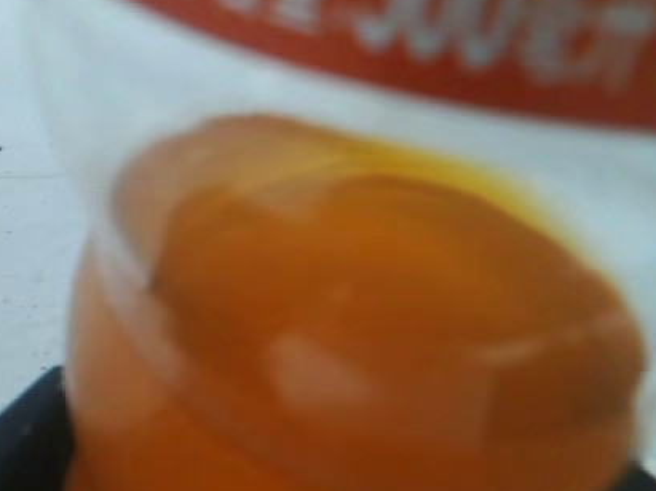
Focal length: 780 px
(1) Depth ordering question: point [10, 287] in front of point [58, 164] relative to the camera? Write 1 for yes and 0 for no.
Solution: 1
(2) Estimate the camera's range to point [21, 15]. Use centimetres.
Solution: 29.1 centimeters
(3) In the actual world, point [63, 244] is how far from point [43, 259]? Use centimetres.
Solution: 0.7 centimeters
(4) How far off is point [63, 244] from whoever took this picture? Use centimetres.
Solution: 19.2 centimeters
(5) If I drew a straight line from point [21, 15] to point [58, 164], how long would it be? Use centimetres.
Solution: 10.4 centimeters
